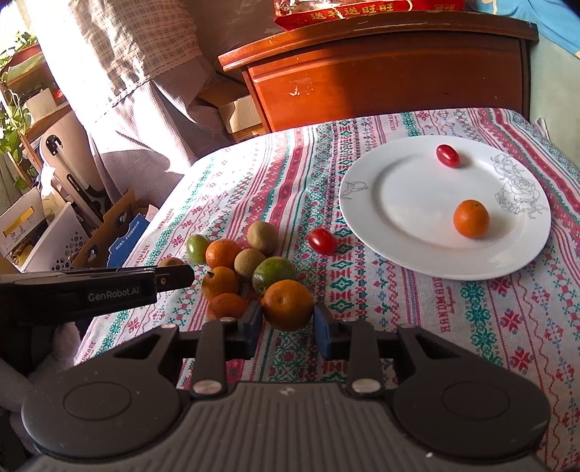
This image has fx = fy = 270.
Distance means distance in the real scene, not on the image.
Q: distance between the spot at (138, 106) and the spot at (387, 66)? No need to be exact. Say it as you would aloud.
fifty centimetres
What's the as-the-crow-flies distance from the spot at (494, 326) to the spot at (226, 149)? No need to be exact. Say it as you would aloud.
forty-three centimetres
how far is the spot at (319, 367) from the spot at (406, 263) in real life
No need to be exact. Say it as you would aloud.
nine centimetres
